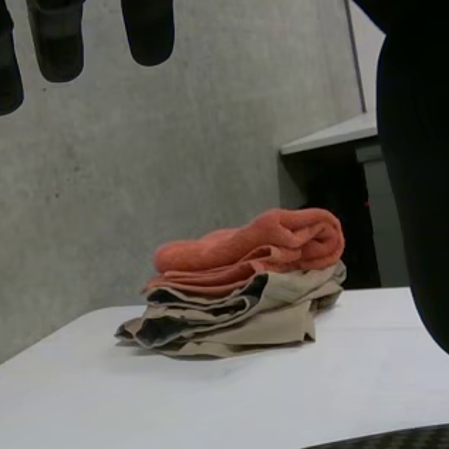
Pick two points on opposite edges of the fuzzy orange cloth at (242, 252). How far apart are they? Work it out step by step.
Actual size: about 22.9 cm
Endpoints: (161, 272), (339, 229)
Apparent size = sqrt((339 - 161)^2 + (272 - 229)^2) = 183 px
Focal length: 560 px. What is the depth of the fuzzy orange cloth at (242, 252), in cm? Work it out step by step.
Distance from the camera = focal length * actual size / apparent size = 560 * 22.9 / 183 = 70.1 cm
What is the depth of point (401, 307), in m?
0.631
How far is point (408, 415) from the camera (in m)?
0.427
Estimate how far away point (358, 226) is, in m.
1.876
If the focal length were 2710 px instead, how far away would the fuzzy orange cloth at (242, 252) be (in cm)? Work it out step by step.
Distance from the camera = focal length * actual size / apparent size = 2710 * 22.9 / 183 = 339.1 cm
